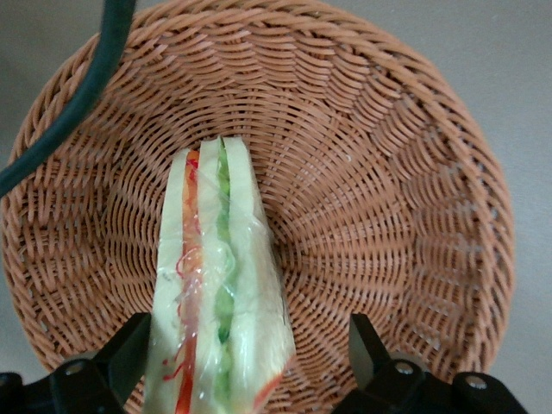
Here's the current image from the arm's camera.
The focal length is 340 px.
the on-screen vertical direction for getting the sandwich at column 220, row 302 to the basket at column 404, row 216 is up
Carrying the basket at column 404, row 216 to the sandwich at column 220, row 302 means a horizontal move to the left in the frame.
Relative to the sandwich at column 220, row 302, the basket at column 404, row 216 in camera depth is farther.
